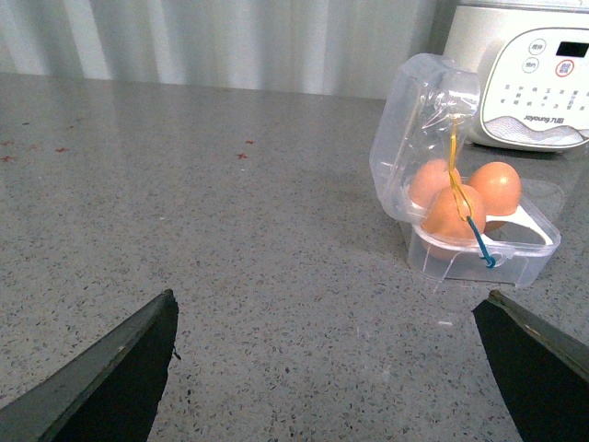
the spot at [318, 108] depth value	26 inches.
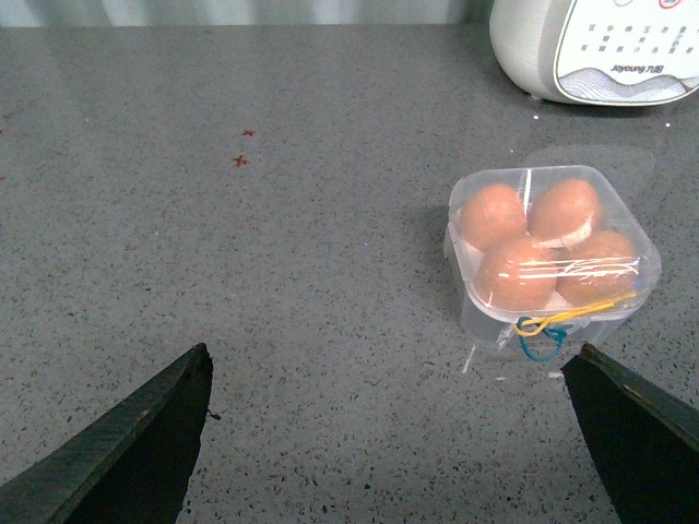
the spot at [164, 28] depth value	24 inches.
